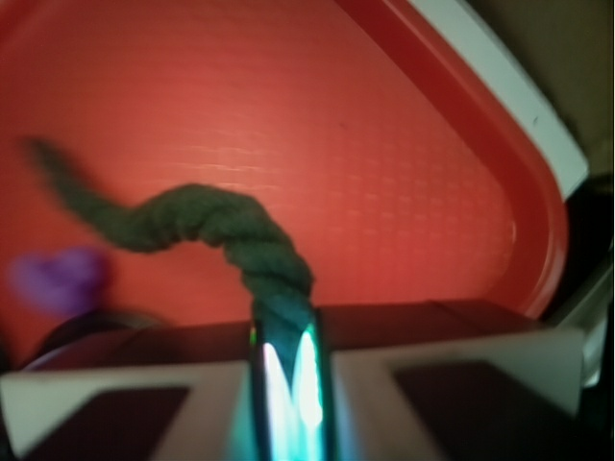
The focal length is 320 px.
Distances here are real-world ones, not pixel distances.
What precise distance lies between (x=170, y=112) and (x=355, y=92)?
87mm

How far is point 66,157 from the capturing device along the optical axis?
0.14 metres

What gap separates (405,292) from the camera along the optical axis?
14.6 cm

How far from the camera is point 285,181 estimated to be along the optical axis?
0.476 ft

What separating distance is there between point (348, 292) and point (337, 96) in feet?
0.30

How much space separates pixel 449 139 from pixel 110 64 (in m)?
0.17

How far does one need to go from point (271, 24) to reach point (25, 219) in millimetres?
149

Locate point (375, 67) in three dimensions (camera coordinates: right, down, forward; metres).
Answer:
(0.040, -0.080, 0.149)

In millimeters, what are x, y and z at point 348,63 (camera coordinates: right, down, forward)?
(27, -82, 148)

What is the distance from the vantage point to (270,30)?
0.15m

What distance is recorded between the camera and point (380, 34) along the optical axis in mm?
145

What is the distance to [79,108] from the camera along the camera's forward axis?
0.14 m

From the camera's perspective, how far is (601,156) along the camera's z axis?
15.7 cm

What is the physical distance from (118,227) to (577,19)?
23.2 cm

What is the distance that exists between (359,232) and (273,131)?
62mm

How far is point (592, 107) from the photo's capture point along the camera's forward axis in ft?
0.48

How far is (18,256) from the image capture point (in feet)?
0.46

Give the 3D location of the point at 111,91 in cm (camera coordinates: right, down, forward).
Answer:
(-8.5, -6.8, 14.4)
